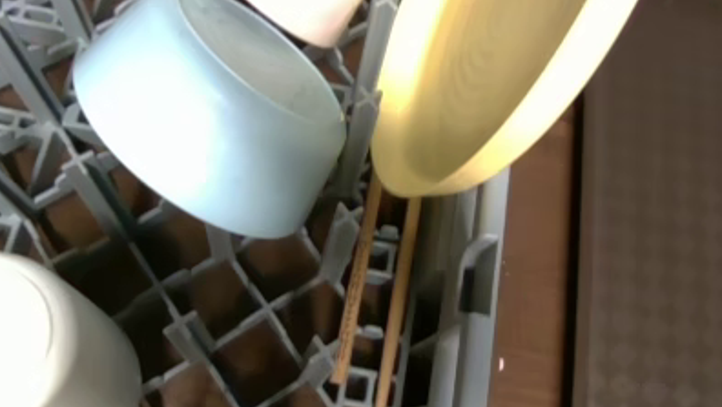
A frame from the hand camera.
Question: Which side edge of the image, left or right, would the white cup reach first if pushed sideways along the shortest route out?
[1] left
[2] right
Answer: 1

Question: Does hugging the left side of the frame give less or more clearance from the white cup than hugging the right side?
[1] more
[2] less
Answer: 2

